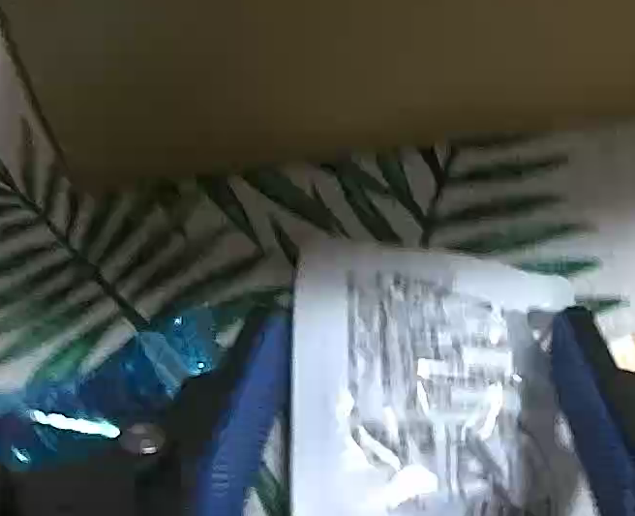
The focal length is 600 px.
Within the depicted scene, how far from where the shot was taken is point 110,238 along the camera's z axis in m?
0.14

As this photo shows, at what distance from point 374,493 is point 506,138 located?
0.356 feet

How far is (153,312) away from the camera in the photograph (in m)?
0.14

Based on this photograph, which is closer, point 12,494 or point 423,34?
point 12,494

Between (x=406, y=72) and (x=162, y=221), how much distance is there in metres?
0.07

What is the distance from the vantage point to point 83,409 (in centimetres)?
11.3

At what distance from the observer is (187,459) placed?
83 mm

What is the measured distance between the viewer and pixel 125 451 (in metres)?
0.08

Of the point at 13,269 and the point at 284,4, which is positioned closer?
the point at 284,4

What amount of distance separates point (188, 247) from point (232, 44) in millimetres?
55

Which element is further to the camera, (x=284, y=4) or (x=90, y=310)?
(x=90, y=310)

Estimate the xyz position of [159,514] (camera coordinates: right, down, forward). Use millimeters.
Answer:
(-23, 36, 75)

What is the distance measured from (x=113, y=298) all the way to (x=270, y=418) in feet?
0.16

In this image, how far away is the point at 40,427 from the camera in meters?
0.11

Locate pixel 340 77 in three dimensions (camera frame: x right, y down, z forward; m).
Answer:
(0.004, -0.038, 0.123)

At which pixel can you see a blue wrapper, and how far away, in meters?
(62, 408), 0.112 meters

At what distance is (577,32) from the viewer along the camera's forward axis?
121 mm

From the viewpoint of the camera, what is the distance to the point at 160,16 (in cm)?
9.5
